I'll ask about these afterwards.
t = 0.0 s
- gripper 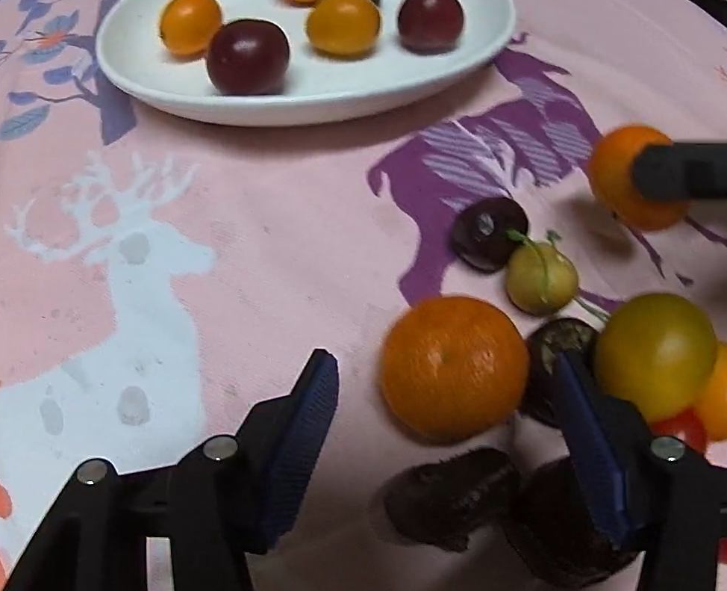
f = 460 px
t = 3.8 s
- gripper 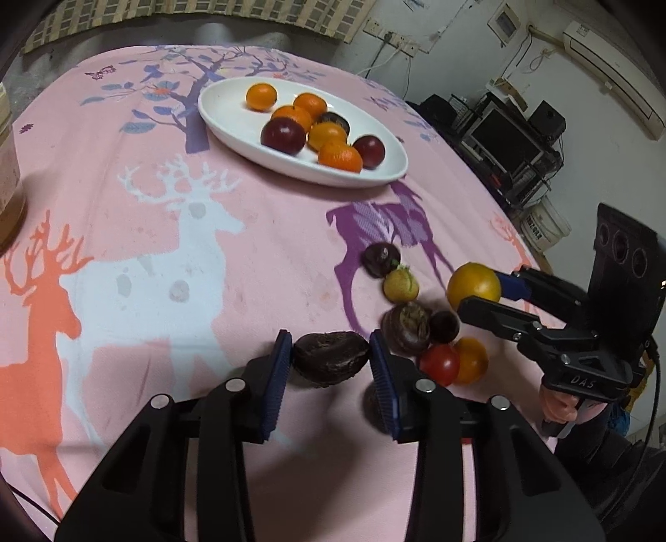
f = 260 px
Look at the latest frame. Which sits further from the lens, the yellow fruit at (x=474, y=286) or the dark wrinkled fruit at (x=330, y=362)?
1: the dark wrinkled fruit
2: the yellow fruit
2: the yellow fruit
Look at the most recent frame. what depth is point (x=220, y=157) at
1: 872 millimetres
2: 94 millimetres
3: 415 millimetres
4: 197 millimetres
4: 197 millimetres
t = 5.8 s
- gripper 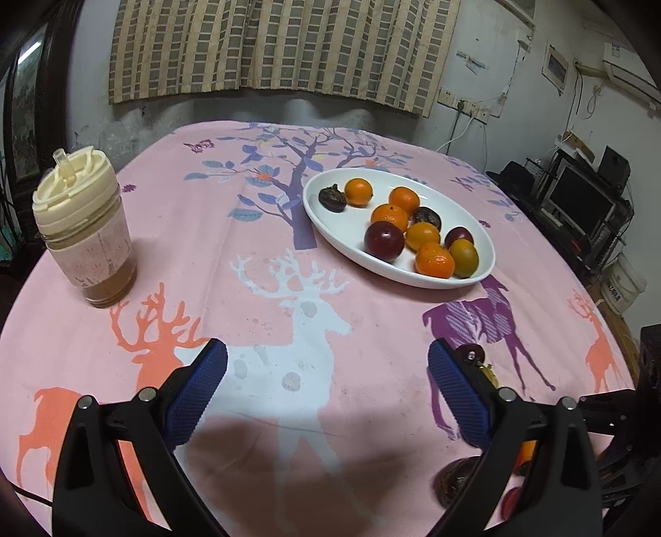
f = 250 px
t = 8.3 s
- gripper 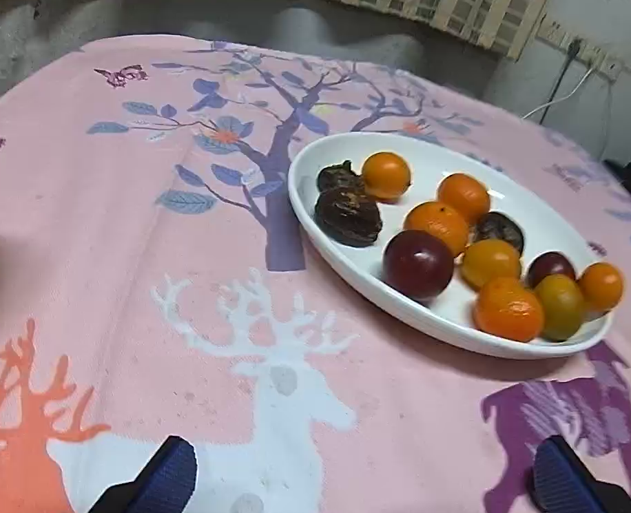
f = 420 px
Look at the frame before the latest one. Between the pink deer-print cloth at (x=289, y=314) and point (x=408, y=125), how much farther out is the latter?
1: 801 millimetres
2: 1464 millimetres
1: 801 millimetres
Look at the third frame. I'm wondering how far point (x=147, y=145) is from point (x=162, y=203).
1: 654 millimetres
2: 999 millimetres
2: 999 millimetres
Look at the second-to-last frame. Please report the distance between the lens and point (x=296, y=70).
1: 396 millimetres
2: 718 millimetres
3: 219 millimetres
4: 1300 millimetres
2: 718 millimetres
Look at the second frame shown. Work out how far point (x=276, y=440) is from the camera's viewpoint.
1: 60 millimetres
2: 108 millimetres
2: 108 millimetres
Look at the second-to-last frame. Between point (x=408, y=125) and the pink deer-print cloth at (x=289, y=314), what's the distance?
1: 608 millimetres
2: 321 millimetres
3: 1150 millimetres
3: 1150 millimetres
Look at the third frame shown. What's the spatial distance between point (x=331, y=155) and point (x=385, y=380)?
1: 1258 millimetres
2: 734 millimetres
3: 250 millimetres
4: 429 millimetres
4: 429 millimetres
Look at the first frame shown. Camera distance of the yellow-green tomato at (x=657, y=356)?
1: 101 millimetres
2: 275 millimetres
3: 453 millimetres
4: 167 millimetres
1: 101 millimetres
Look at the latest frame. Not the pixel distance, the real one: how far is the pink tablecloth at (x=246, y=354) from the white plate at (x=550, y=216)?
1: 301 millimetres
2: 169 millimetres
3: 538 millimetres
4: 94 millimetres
1: 301 millimetres
